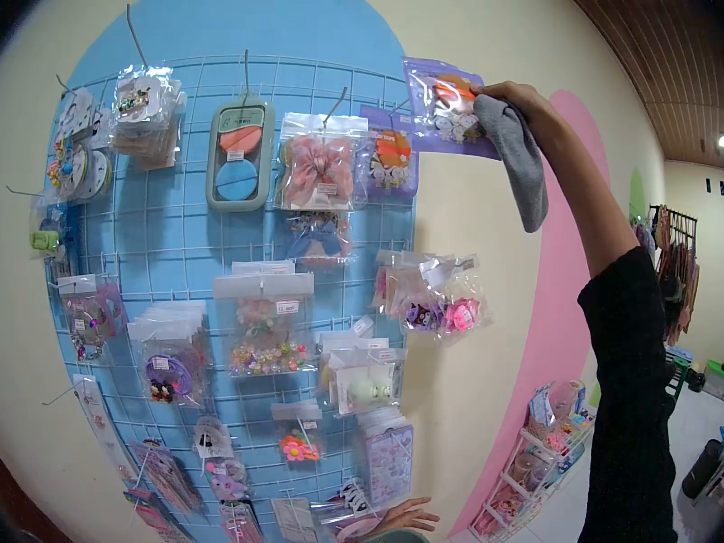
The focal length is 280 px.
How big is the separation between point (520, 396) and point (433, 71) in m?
0.925

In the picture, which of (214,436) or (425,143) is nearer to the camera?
(425,143)

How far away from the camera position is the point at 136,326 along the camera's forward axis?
0.223 m

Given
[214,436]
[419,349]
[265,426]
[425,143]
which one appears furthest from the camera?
[419,349]

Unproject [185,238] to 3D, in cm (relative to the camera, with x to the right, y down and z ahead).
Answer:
(-24.1, -4.7, 32.5)

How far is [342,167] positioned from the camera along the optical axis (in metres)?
0.294

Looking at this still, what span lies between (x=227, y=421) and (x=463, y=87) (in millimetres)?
594

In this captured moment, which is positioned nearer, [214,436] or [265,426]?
[214,436]

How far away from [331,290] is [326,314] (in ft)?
0.126

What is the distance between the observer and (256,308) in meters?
0.332

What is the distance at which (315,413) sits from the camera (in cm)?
40.0

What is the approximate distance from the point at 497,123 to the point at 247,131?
268 millimetres

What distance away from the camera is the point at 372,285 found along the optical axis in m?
0.446

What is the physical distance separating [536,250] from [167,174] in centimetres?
78.1

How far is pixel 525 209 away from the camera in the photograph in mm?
227

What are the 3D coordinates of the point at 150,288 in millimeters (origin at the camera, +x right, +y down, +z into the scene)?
(-300, 21, 310)

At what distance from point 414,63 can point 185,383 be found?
0.437 meters

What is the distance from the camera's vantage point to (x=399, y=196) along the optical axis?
42.9cm

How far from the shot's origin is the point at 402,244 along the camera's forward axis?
458mm

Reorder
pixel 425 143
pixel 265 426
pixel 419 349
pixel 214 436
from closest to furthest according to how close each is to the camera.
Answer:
pixel 425 143
pixel 214 436
pixel 265 426
pixel 419 349

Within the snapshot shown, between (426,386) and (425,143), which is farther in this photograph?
(426,386)

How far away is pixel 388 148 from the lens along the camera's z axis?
393 millimetres

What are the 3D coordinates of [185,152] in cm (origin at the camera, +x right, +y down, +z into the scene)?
(-24.1, -16.5, 30.0)
